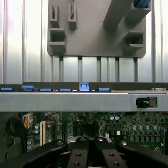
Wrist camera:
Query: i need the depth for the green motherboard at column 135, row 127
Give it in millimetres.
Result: Depth: 264 mm.
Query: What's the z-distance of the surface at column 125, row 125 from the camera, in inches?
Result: I'd say 11 in.
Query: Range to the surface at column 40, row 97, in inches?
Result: Its depth is about 5 in.
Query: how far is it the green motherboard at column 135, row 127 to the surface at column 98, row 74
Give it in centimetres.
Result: They're about 13 cm apart.
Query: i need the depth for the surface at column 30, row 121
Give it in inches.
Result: Looks like 10 in.
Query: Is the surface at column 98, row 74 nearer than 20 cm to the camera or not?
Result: No
